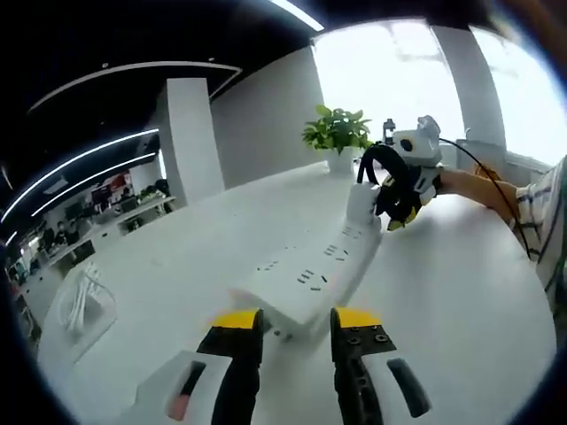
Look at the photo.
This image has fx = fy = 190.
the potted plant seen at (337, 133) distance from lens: 80.3 cm
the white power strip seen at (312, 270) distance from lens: 14.5 cm
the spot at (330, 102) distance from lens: 208.1 cm
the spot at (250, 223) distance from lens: 39.4 cm
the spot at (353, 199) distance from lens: 22.6 cm
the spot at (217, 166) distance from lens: 265.5 cm
